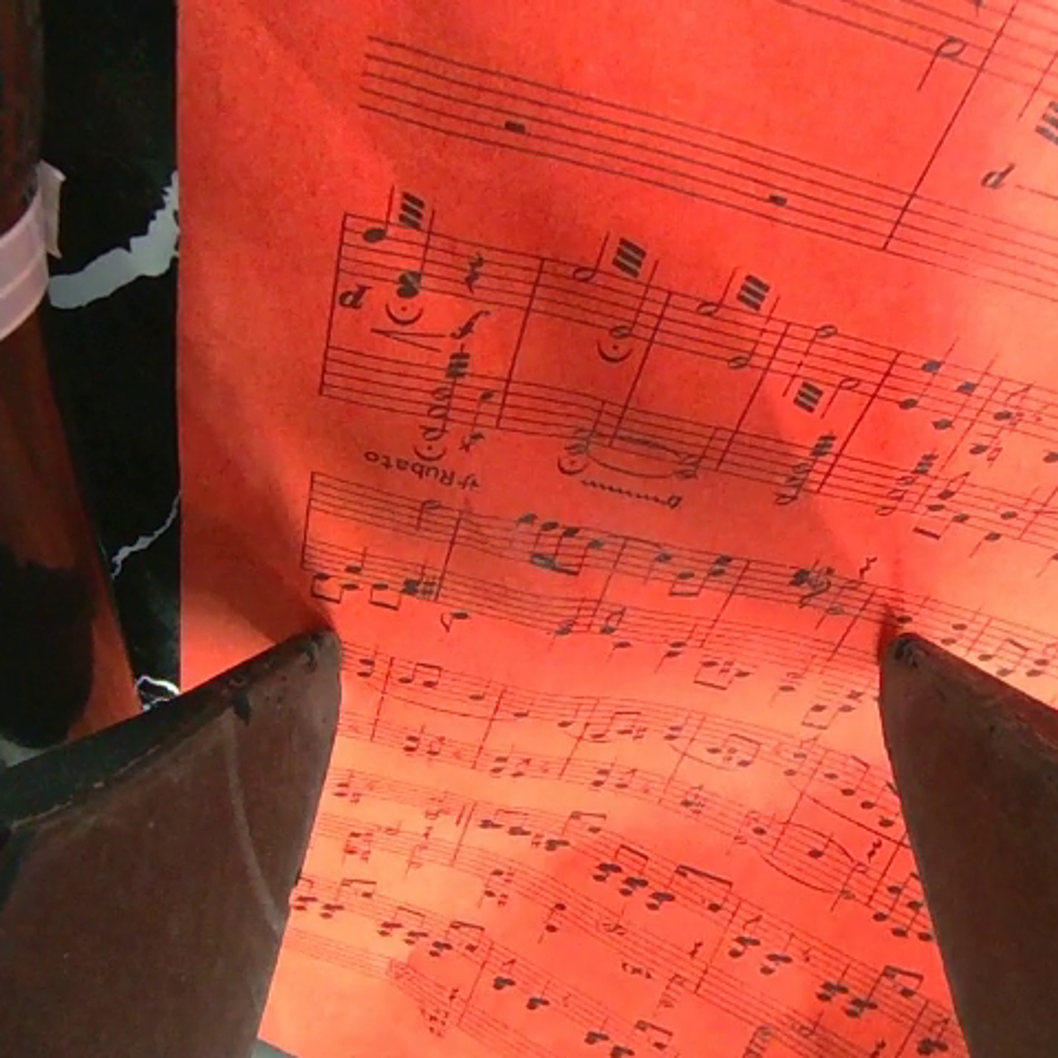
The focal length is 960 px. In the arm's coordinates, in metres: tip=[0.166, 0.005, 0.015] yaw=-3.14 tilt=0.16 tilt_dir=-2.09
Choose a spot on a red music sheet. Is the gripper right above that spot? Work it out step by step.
Red music sheet: at (763, 329)
Spot straight below the gripper: (604, 651)
Offset right in the image ≈ 0.018 m
Offset up in the image ≈ 0.057 m
Image right, in the arm's axes = (cos(yaw), sin(yaw)) = (cos(-3.14), sin(-3.14)) = (-1.000, -0.002)
Image up, in the arm's axes = (-sin(yaw), cos(yaw)) = (0.002, -1.000)
Move = offset right × image right + offset up × image up = 0.018 × (-1.000, -0.002) + 0.057 × (0.002, -1.000) = (-0.018, -0.057) m
New position = tip + move = (0.166, 0.005) + (-0.018, -0.057) = (0.148, -0.052) m
Distance to move = √((-0.018)² + (-0.057)²) = 0.060 m
Lined up (within 0.02 m)? 0.060 ≥ 0.02, so no
